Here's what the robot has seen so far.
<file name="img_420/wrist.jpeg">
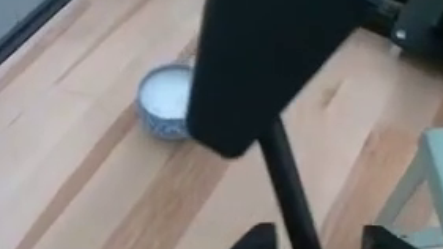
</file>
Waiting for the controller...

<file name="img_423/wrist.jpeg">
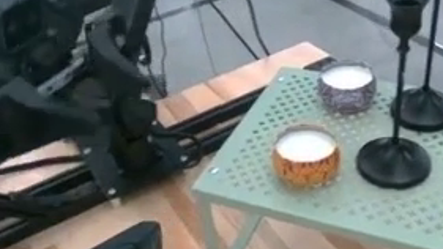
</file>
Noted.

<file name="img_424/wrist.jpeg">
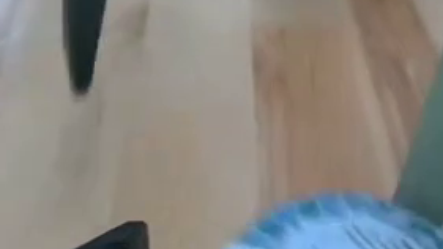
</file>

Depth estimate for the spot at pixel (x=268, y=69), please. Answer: 199 millimetres, roughly.
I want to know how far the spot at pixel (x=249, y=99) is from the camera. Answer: Approximately 187 millimetres.
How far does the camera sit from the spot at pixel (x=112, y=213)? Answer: The spot at pixel (x=112, y=213) sits about 155 millimetres away.
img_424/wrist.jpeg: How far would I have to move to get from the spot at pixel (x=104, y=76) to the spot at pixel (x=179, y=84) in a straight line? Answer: Somewhere around 30 millimetres.
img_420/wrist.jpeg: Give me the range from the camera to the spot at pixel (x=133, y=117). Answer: It's 453 millimetres away.
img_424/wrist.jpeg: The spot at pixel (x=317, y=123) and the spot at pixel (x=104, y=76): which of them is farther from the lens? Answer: The spot at pixel (x=104, y=76) is the farther one.
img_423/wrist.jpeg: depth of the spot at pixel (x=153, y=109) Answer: Close to 699 millimetres.
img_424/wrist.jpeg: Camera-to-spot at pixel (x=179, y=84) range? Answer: 197 millimetres from the camera.
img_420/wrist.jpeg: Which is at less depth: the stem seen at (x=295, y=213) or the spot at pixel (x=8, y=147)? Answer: The stem seen at (x=295, y=213) is nearer the lens.
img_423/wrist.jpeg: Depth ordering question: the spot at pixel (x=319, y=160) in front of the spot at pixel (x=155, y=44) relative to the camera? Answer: Yes.
